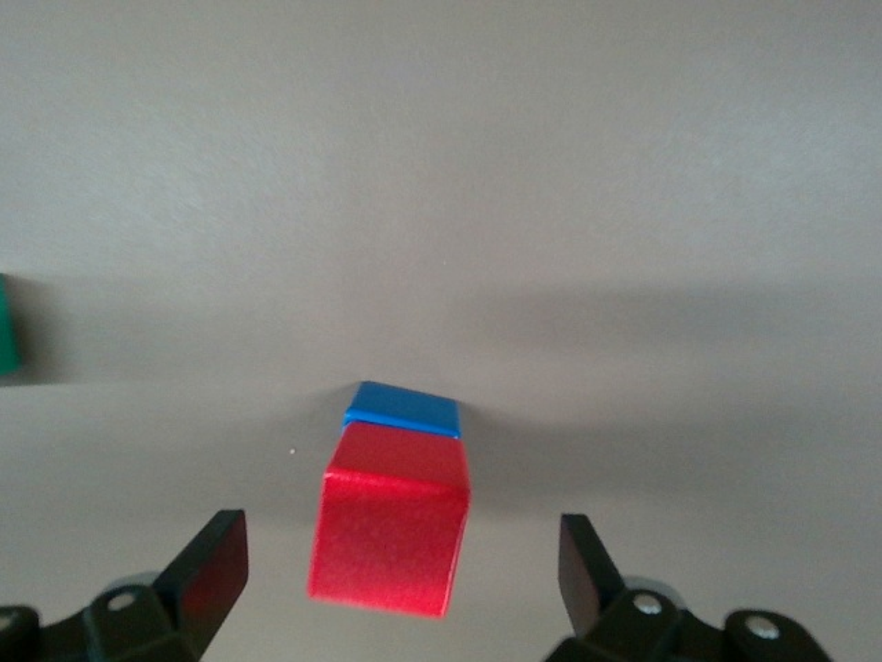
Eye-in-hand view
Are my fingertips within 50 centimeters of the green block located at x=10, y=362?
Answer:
yes
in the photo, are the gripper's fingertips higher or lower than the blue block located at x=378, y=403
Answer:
lower
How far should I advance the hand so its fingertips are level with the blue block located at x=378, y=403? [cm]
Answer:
8.0 centimeters
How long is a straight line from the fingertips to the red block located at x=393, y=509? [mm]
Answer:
8 millimeters
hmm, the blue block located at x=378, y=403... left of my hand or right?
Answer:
left
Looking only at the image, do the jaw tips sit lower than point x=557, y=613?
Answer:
no
